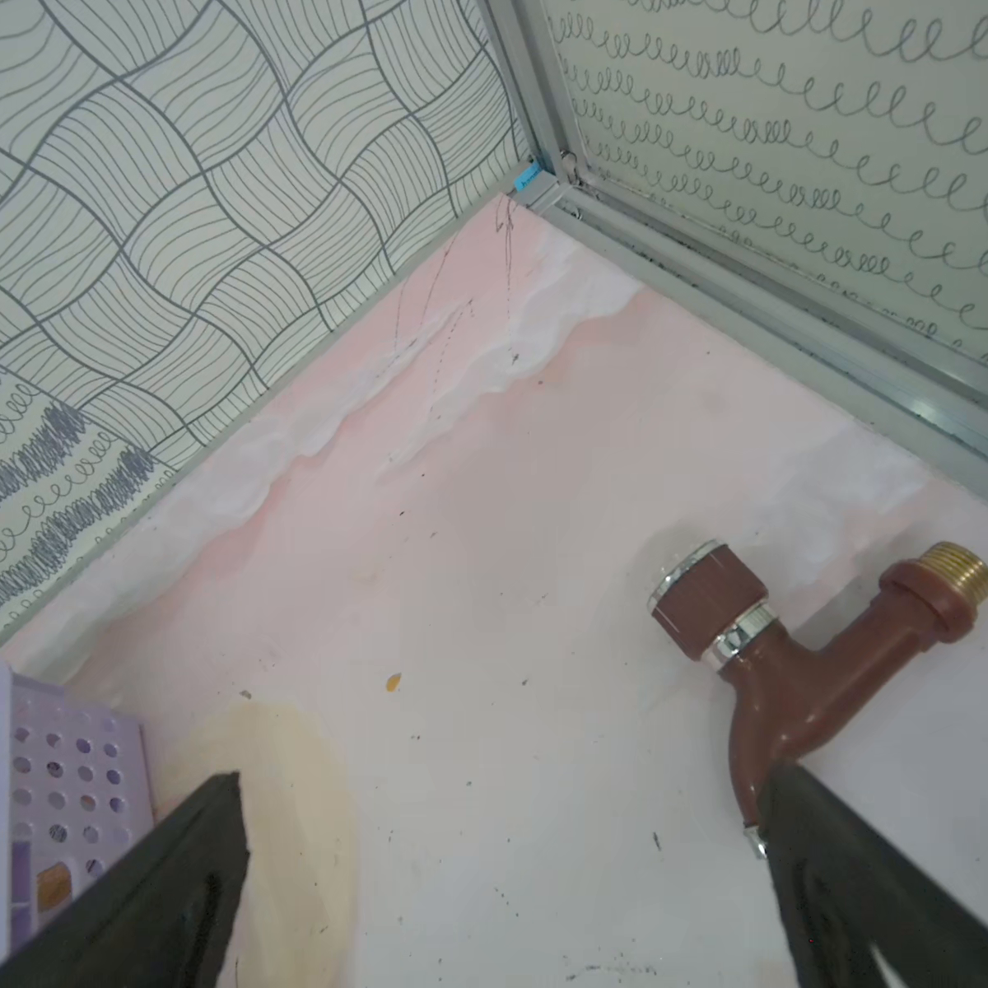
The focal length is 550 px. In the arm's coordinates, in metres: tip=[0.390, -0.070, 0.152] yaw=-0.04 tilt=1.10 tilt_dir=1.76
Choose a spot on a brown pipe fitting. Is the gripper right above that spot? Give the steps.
Brown pipe fitting: at (794, 676)
Where the gripper would land: (653, 845)
Error right in the image ≈ 0.056 m
Error up in the image ≈ 0.042 m
Image right, in the arm's axes = (cos(yaw), sin(yaw)) = (cos(-0.04), sin(-0.04)) = (0.999, -0.040)
Image up, in the arm's axes = (-sin(yaw), cos(yaw)) = (0.040, 0.999)
Move = error right * image right + error up * image up = 0.056 * (0.999, -0.040) + 0.042 * (0.040, 0.999) = (0.058, 0.040) m
Target = tip + move = (0.390, -0.070) + (0.058, 0.040) = (0.448, -0.030) m
Distance to move = sqrt(0.058^2 + 0.040^2) = 0.070 m
Lined up (within 0.02 m)? 0.070 >= 0.02, so no
